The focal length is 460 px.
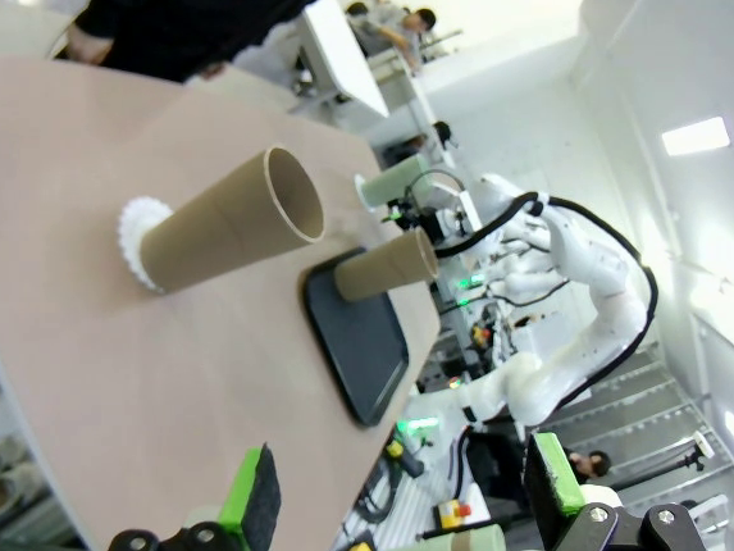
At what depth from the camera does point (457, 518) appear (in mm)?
1162

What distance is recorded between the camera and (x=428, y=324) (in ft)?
3.990

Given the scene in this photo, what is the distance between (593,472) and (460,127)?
3.989 m

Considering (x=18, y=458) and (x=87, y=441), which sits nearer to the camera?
(x=87, y=441)

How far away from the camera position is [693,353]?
3.916m

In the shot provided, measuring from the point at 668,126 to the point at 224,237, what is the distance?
159.98 inches

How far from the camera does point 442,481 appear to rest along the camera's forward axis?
133.8 centimetres

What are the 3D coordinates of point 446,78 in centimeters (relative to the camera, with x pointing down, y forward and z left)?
(-174.4, 386.1, -70.0)

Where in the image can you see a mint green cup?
[393, 181]

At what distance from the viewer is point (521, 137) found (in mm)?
5151

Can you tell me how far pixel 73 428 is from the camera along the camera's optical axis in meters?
0.275

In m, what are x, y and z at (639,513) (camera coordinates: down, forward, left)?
(1.787, 2.787, -2.071)

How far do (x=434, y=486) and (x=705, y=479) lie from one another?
10.053ft

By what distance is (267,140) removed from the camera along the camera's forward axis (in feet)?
2.390

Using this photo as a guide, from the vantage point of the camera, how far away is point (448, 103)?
4.411 m

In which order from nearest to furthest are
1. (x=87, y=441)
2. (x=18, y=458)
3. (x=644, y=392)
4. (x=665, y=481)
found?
(x=87, y=441) → (x=18, y=458) → (x=665, y=481) → (x=644, y=392)

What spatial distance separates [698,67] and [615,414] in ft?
11.845

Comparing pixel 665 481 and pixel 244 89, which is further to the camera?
pixel 665 481
